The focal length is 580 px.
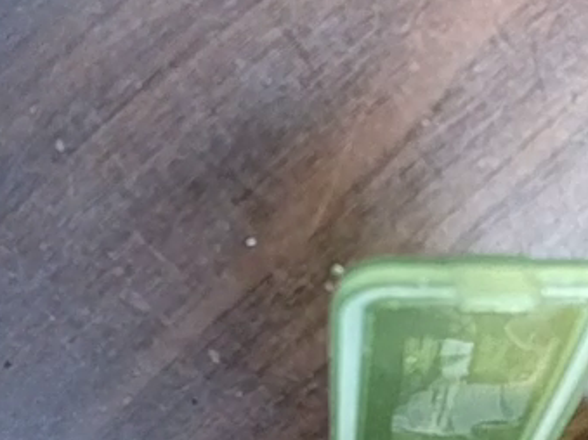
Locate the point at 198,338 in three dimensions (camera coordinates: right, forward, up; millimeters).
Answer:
(-16, 97, -20)

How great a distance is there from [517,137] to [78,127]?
7.3cm

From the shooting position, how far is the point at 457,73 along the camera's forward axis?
8.8cm

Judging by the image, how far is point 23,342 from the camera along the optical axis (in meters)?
0.10

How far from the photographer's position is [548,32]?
85mm

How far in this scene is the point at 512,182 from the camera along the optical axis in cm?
8.8

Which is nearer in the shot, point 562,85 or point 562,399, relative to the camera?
point 562,399

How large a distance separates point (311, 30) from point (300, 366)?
55mm

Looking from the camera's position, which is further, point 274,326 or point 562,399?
point 274,326

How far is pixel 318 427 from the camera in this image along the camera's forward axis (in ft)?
0.32

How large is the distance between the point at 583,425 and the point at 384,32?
0.08m

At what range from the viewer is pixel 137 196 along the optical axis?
0.10 metres

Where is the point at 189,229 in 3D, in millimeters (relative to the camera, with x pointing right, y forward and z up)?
(-17, 95, -1)

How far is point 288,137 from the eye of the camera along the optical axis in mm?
92

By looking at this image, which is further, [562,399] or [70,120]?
[70,120]

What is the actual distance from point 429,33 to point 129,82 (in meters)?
0.05

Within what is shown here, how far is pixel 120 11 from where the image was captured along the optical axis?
0.09m

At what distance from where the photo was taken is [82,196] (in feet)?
0.32

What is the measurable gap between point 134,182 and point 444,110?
0.05 meters

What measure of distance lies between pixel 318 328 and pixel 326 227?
17mm

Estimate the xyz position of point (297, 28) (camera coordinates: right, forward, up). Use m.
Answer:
(0.000, 0.090, 0.030)
